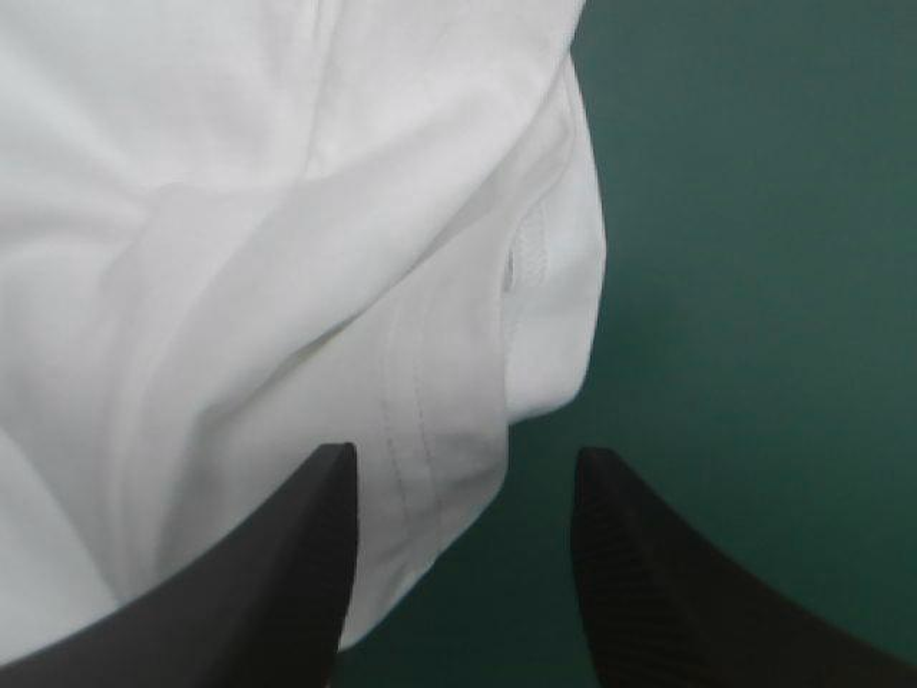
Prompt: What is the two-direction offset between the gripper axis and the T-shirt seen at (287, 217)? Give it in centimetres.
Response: 4.2 centimetres to the left / 3.5 centimetres up.

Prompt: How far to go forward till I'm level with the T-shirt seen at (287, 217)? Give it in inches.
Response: 2.5 inches.

